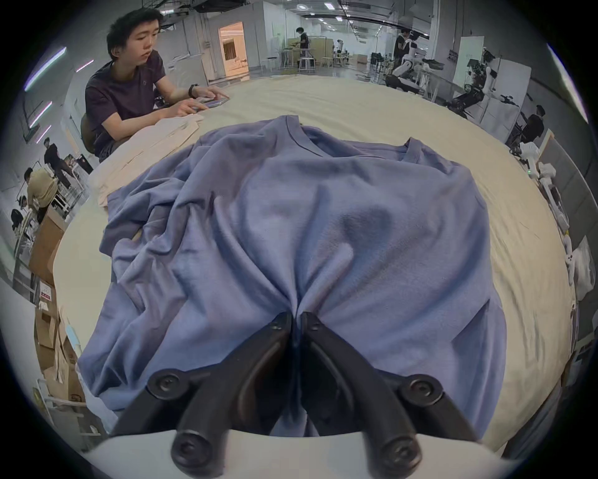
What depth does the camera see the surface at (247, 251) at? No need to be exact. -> 121 mm
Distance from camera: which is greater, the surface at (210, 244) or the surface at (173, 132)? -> the surface at (173, 132)
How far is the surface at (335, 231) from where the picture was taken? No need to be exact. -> 123 mm
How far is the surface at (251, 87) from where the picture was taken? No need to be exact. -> 465 mm
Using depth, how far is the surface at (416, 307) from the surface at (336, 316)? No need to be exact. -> 59 mm
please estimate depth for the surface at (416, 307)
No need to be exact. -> 101 mm
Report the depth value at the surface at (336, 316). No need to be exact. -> 106 mm
